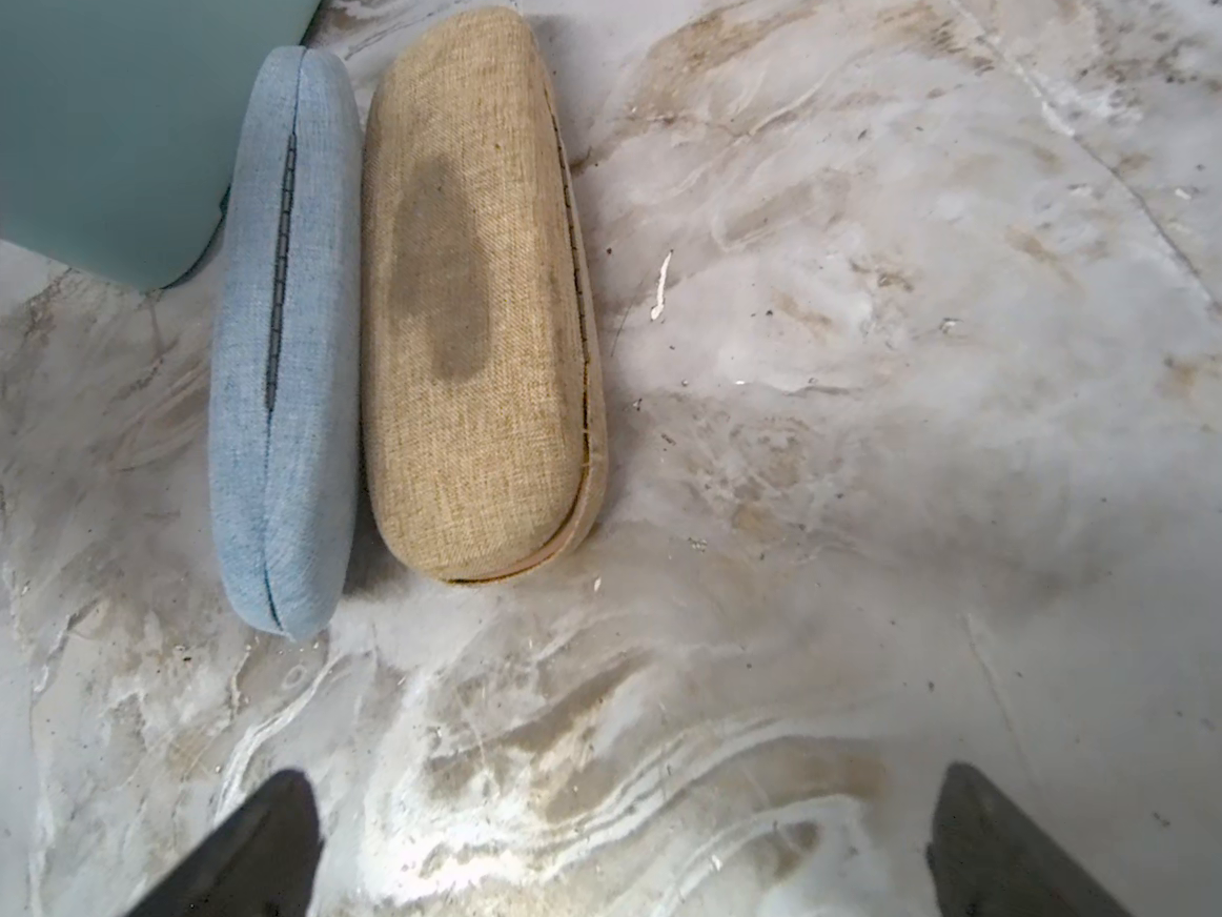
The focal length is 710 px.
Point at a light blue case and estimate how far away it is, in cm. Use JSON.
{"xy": [285, 334], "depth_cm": 17.4}
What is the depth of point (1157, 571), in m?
0.14
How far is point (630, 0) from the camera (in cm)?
23.0
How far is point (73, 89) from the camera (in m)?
0.22
